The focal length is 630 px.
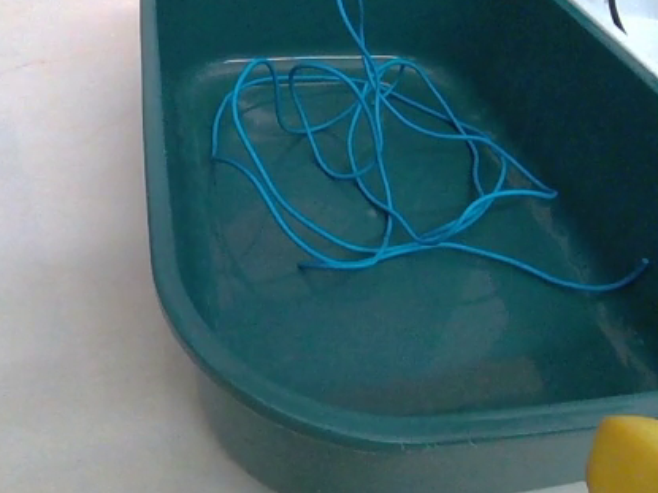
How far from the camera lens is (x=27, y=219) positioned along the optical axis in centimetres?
21.8

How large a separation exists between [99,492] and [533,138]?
0.207 m

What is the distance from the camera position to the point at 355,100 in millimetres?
289

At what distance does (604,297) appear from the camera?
222mm

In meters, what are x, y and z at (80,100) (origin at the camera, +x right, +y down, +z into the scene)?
(-0.114, -0.067, 0.272)

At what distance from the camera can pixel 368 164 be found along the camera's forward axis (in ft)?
0.863

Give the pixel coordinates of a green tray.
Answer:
(172, 300)

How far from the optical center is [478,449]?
127 mm

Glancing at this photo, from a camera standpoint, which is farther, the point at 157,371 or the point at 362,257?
the point at 362,257

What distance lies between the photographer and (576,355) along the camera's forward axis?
0.681 feet

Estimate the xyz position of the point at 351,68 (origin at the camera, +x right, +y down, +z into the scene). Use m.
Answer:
(0.011, -0.088, 0.309)

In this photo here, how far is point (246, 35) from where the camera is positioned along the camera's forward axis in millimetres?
292

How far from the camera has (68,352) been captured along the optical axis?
0.184m

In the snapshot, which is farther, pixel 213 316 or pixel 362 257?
pixel 362 257

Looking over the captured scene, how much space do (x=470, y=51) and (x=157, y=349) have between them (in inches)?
8.05

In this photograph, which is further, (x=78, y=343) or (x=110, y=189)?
(x=110, y=189)

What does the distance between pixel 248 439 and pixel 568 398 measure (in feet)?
0.340
